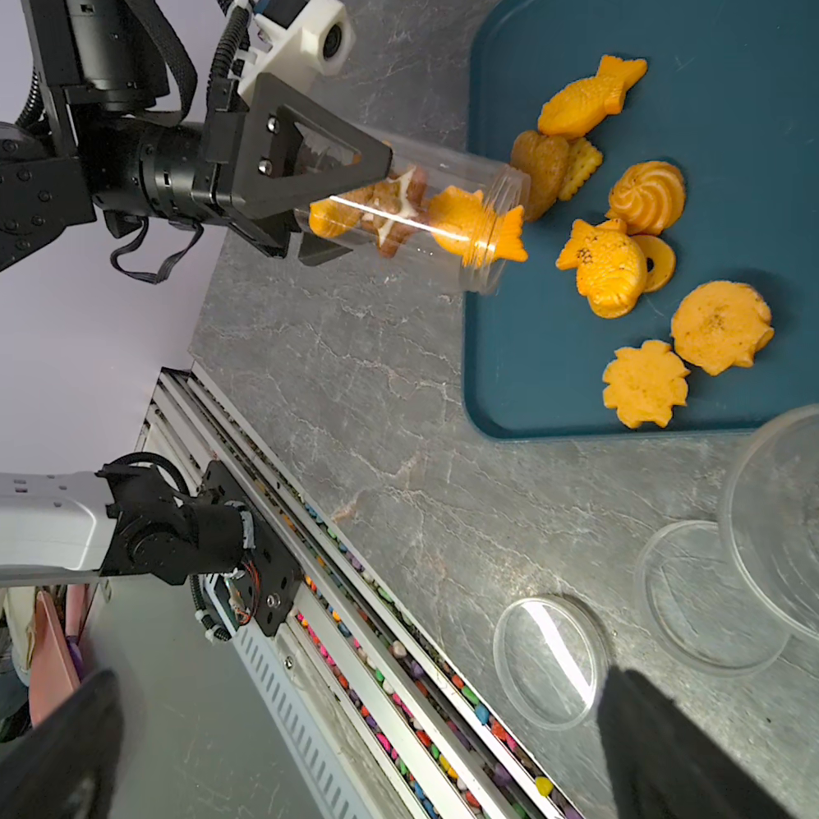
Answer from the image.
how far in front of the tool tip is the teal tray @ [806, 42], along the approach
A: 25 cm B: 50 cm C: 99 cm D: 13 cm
A: 25 cm
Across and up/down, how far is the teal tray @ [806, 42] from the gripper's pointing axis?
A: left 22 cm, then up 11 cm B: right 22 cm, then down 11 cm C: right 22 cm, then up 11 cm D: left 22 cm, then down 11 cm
C: right 22 cm, then up 11 cm
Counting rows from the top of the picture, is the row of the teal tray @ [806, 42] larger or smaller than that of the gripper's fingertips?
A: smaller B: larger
A: smaller
